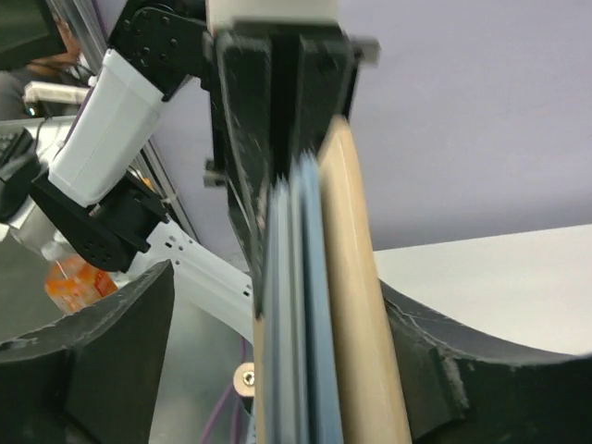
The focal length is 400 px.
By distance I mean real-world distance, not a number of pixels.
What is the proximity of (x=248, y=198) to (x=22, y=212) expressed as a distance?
0.422 meters

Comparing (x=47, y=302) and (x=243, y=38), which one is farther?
(x=47, y=302)

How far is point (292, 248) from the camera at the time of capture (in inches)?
4.24

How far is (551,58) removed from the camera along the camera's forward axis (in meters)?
0.578

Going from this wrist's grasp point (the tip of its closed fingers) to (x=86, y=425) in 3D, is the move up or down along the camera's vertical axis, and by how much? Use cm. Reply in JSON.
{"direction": "down", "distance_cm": 2.0}

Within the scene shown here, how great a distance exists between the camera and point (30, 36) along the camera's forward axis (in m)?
0.467

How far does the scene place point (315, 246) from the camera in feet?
0.346

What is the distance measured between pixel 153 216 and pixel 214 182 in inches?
9.11

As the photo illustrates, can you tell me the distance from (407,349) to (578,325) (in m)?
0.596

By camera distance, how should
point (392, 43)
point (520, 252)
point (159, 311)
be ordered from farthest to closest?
point (520, 252) > point (392, 43) > point (159, 311)

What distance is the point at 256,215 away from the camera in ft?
0.594

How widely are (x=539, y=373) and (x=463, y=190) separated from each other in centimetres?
72.5

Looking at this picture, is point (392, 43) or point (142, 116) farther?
point (392, 43)

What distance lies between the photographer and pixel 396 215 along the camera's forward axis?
0.763 metres

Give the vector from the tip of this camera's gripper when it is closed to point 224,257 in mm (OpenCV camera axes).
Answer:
(-139, 59, 694)

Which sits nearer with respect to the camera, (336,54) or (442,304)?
(336,54)

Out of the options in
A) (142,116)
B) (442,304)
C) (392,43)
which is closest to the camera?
(142,116)

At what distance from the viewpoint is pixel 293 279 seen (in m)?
0.105

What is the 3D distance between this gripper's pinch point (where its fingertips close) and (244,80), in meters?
0.080

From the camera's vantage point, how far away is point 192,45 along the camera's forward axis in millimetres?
250

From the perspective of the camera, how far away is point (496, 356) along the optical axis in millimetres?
66

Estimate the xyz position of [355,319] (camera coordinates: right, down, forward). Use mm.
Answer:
(14, 23, 94)

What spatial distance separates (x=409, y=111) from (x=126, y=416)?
2.045 ft

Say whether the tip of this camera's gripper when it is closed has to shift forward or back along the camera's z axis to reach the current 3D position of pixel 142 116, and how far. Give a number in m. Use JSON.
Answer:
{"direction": "forward", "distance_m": 0.158}

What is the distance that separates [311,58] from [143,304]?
0.391 feet

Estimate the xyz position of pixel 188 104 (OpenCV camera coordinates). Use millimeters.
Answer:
(-179, -194, 649)

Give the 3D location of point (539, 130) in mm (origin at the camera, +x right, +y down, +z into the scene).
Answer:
(371, -140, 645)
